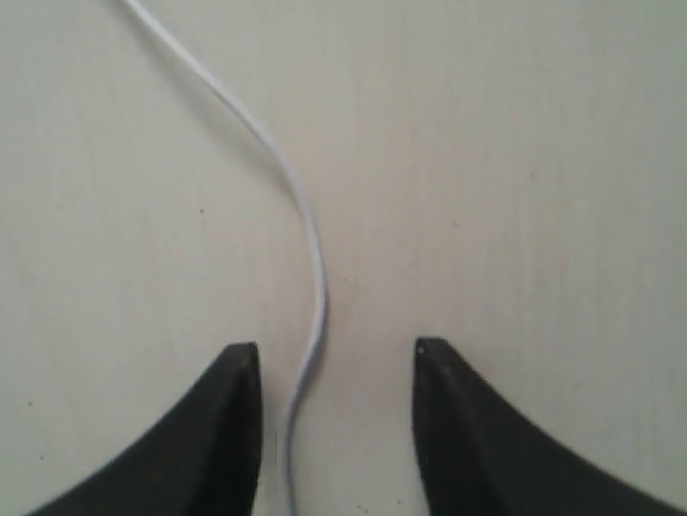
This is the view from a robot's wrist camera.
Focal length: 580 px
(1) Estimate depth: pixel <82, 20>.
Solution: 0.117 metres
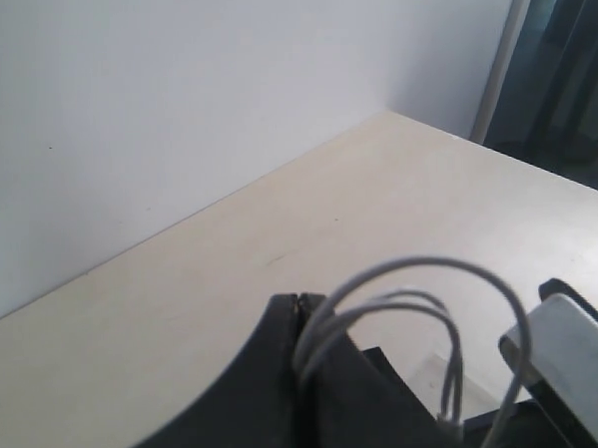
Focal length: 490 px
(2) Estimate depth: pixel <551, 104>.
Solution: 2.153 metres
